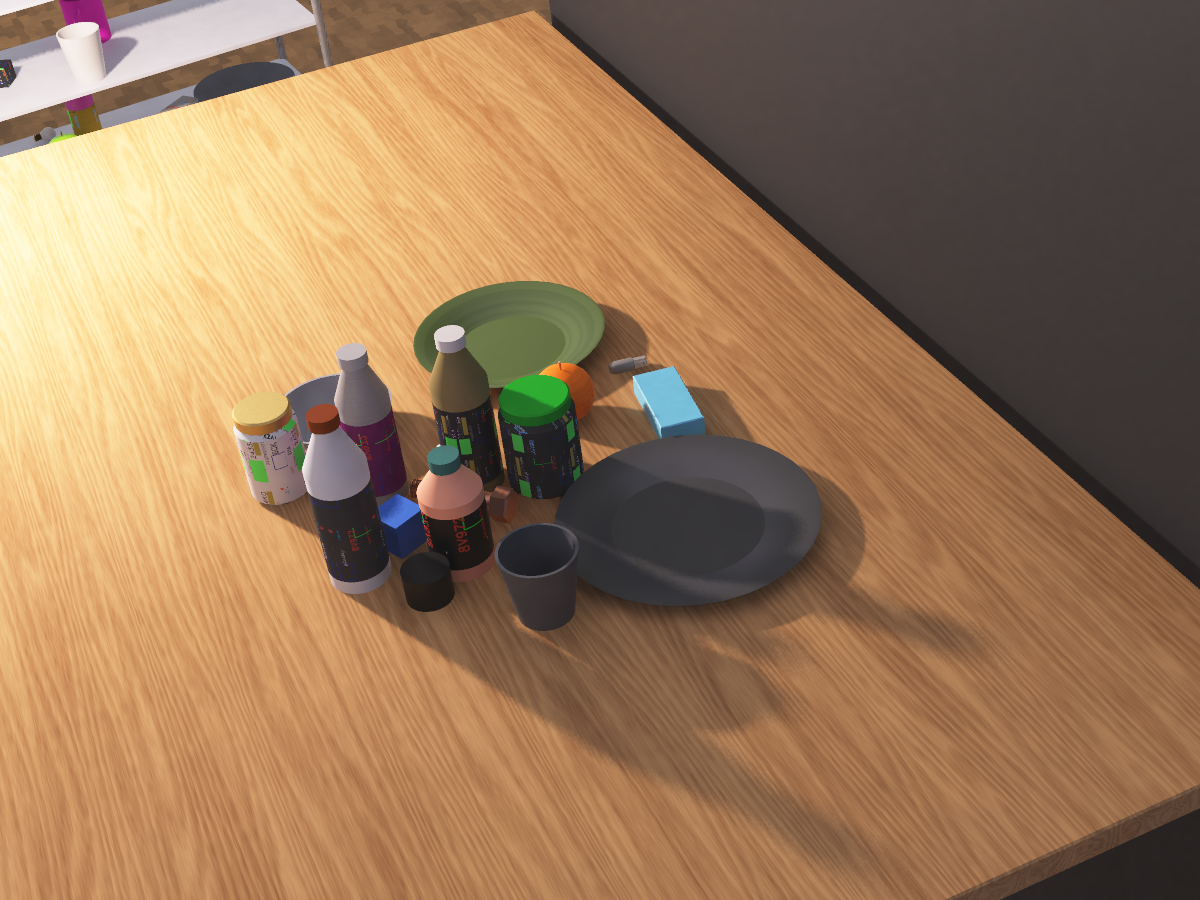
[request] Please tell me the depth of the plug at pixel [627, 364] as seen from the camera.
[reply] Roughly 1.94 meters.
[request] What distance separates the spot at [367, 548] from the camera?
[reply] Roughly 1.67 meters.
[request] How far does the cylinder at pixel [427, 581] lie from the point of view of this shot?
[reply] Roughly 1.64 meters.
[request] Straight-line distance, the cube at pixel [402, 526] to the spot at [44, 111]?
[reply] Roughly 3.66 meters.
[request] Is the bottle at pixel [344, 505] less than 3.1 meters from the camera?
[reply] Yes.
[request] How far is the bottle at pixel [344, 505] away from the cylinder at pixel [427, 581]?
[reply] Roughly 0.11 meters.
[request] ok so the spot at [1096, 326] and the spot at [335, 372], which one is further away from the camera in this shot
[reply] The spot at [335, 372].
